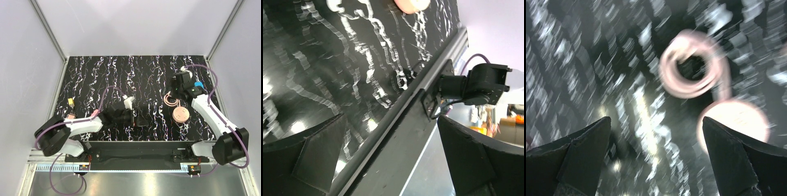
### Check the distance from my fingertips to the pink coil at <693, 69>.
Roughly 6 inches.

